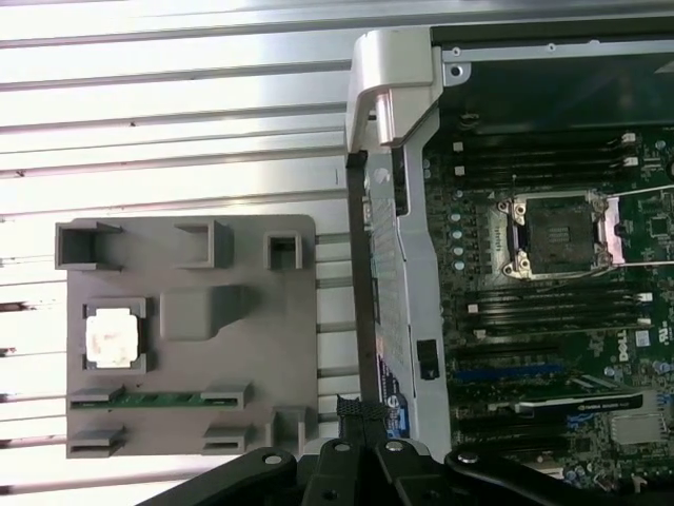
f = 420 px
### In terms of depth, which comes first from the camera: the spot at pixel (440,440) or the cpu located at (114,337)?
I'd say the spot at pixel (440,440).

